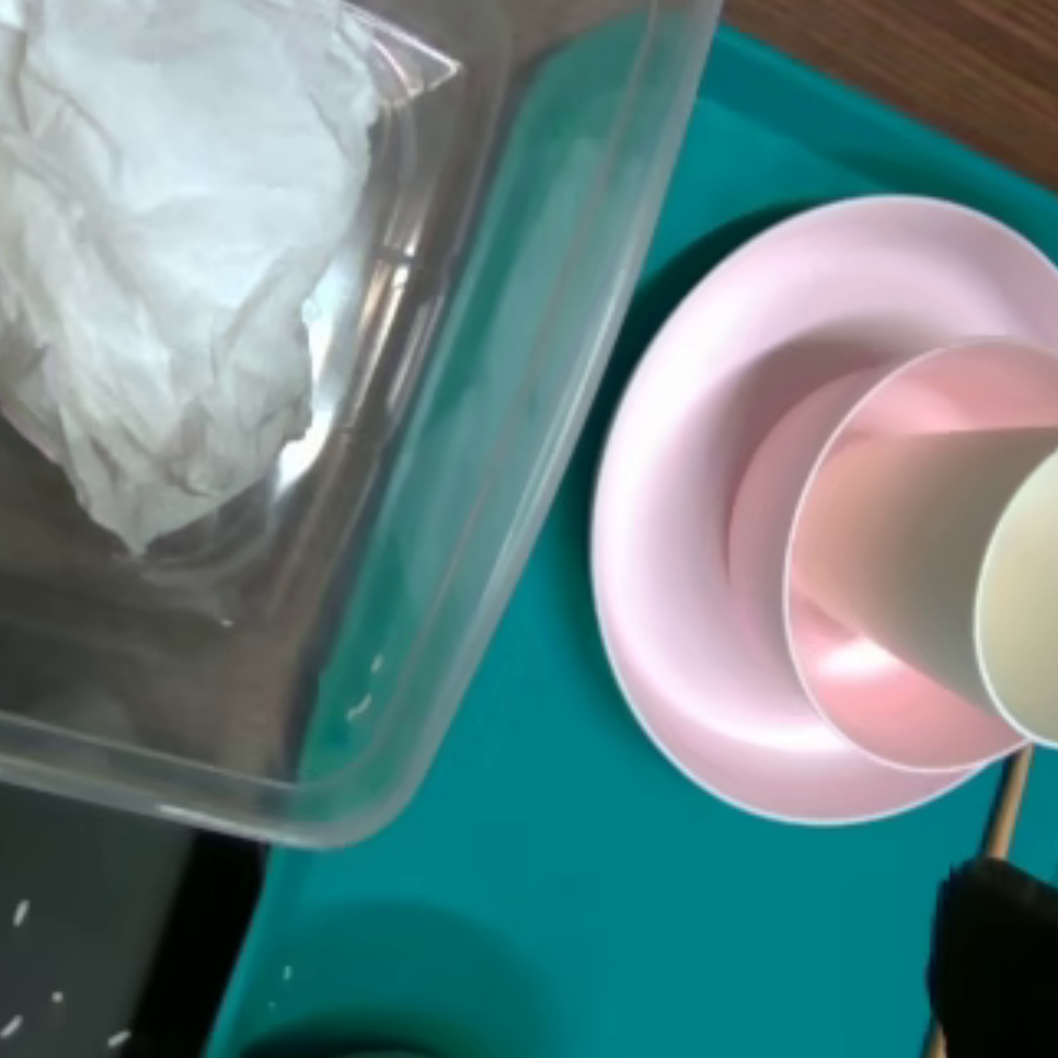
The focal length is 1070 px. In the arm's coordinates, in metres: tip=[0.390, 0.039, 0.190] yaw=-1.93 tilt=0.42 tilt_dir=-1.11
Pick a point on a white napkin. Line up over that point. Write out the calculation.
White napkin: pixel (70, 106)
Where the gripper would land: (209, 543)
Error right in the picture ≈ -0.030 m
Error up in the picture ≈ 0.099 m
Picture right, in the arm's axes = (cos(yaw), sin(yaw)) = (cos(-1.93), sin(-1.93)) = (-0.352, -0.936)
Picture up, in the arm's axes = (-sin(yaw), cos(yaw)) = (0.936, -0.352)
Move = error right * picture right + error up * picture up = -0.030 * (-0.352, -0.936) + 0.099 * (0.936, -0.352) = (0.103, -0.007) m
Target = tip + move = (0.390, 0.039) + (0.103, -0.007) = (0.493, 0.032) m
Distance to move = sqrt(0.103^2 + (-0.007)^2) = 0.103 m
Already lined up (within 0.02 m)? 0.103 >= 0.02, so no
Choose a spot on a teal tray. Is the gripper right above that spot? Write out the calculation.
Teal tray: pixel (645, 951)
Where the gripper would land: (209, 543)
Error right in the picture ≈ 0.135 m
Error up in the picture ≈ -0.138 m
Picture right, in the arm's axes = (cos(yaw), sin(yaw)) = (cos(-1.93), sin(-1.93)) = (-0.352, -0.936)
Picture up, in the arm's axes = (-sin(yaw), cos(yaw)) = (0.936, -0.352)
Move = error right * picture right + error up * picture up = 0.135 * (-0.352, -0.936) + (-0.138) * (0.936, -0.352) = (-0.177, -0.078) m
Target = tip + move = (0.390, 0.039) + (-0.177, -0.078) = (0.213, -0.039) m
Distance to move = sqrt((-0.177)^2 + (-0.078)^2) = 0.193 m
Lined up (within 0.02 m)? 0.193 >= 0.02, so no
